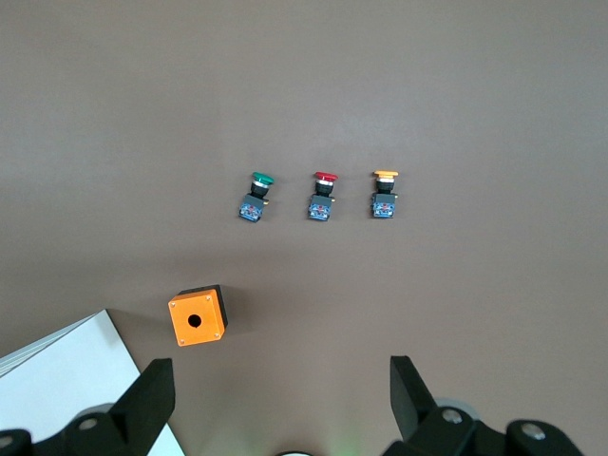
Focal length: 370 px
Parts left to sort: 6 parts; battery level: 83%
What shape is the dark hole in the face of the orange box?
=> The hole is round.
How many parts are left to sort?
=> There are 6 parts left to sort.
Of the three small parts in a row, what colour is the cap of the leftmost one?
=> The cap of the leftmost part is green.
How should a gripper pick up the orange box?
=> Grip it gently but firmly by two opposite sides and lift it straight up.
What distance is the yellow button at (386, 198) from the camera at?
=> That's 613 mm.
